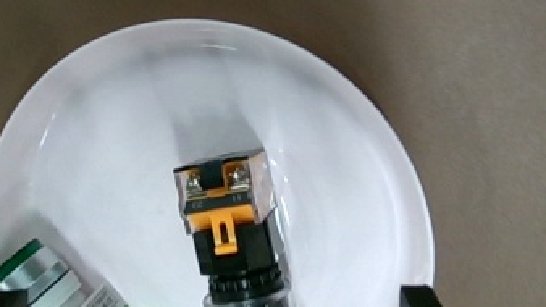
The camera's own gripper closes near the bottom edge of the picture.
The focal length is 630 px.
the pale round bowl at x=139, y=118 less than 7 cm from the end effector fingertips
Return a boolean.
false
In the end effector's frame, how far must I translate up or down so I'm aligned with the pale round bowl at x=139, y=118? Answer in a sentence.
For the arm to point straight at the pale round bowl at x=139, y=118, its up/down shift in the gripper's frame is 1.1 in up.
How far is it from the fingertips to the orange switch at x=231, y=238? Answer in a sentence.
Measured at the fingertips, my distance to the orange switch at x=231, y=238 is 2.5 in.
